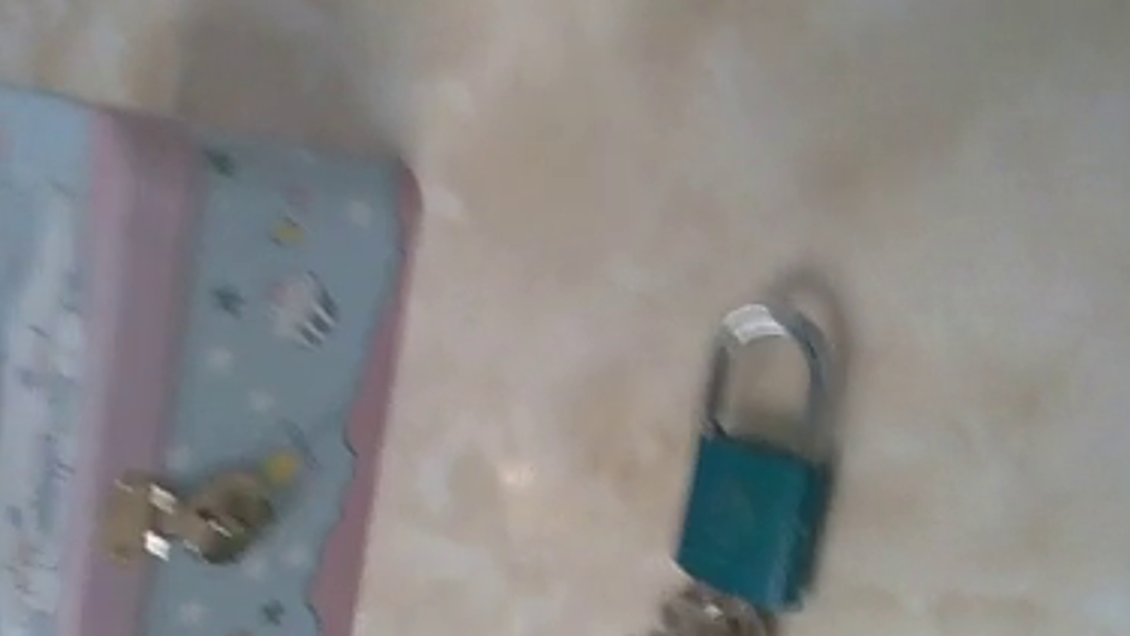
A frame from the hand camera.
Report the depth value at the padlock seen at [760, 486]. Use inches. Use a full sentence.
Seen from the camera, the padlock seen at [760, 486] lies at a depth of 7.6 inches.
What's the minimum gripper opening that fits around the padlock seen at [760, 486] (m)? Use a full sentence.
The padlock seen at [760, 486] has a width of 0.022 meters.
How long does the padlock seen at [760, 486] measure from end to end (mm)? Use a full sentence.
The real-world length of the padlock seen at [760, 486] comes to approximately 49 millimeters.
